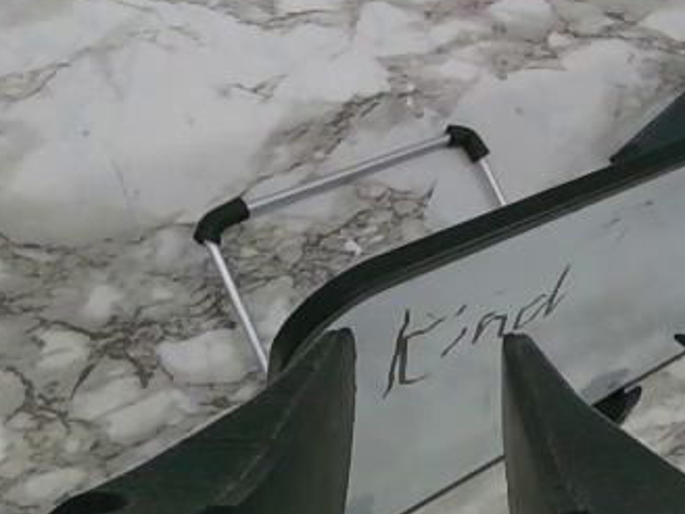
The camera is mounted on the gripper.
**Tell me which of the spot at pixel (59,34) and the spot at pixel (333,500) sits nearer to the lens.
[A] the spot at pixel (59,34)
[B] the spot at pixel (333,500)**
B

**Find the distance between the spot at pixel (608,391) and the camera.
[A] 67.9cm
[B] 38.3cm**
B

**how far away is the spot at pixel (159,481) from the spot at pixel (333,500)
[A] 1.5cm
[B] 10.5cm
[C] 2.9cm
[D] 5.5cm**
D

**I'd like to know how much farther the spot at pixel (143,57) is than the spot at pixel (159,481) from where the camera is.
[A] 60.7cm
[B] 29.7cm
[C] 124.1cm**
B

**What's the range from the camera to the spot at pixel (589,352)?
[A] 30.3cm
[B] 15.3cm**
A

**Would the spot at pixel (456,437) be more than 52cm from the camera in this shot?
[A] No
[B] Yes**
A

